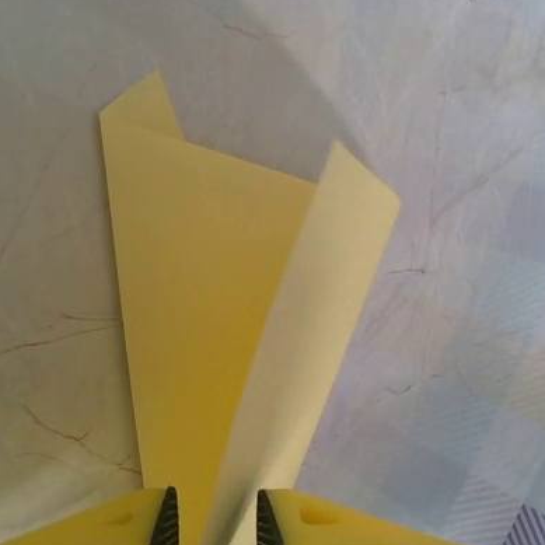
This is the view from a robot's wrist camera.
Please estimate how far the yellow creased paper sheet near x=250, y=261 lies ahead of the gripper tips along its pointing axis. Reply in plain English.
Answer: The yellow creased paper sheet: 43 millimetres.
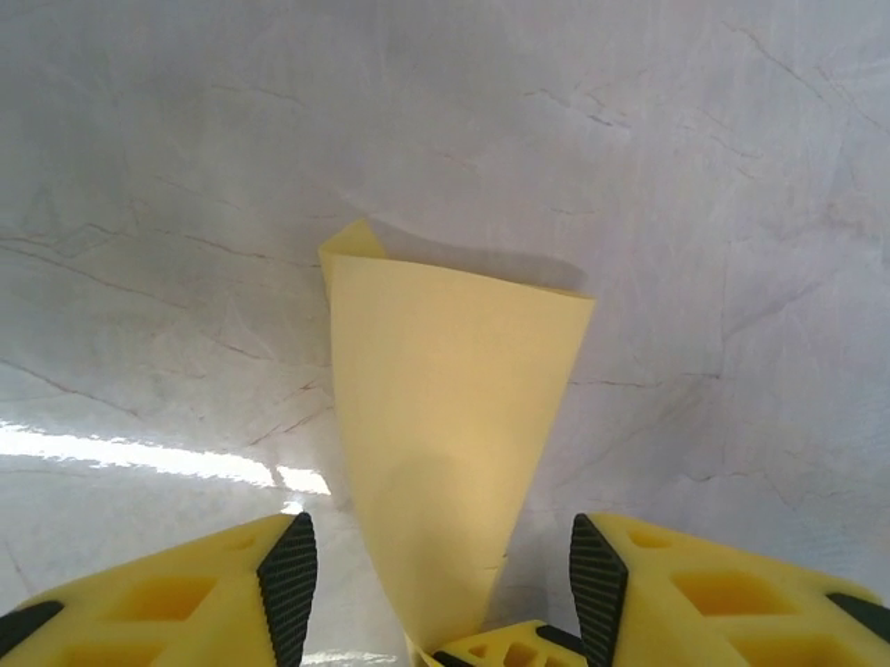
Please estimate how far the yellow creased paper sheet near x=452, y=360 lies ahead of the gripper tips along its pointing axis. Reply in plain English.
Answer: The yellow creased paper sheet: 68 millimetres.
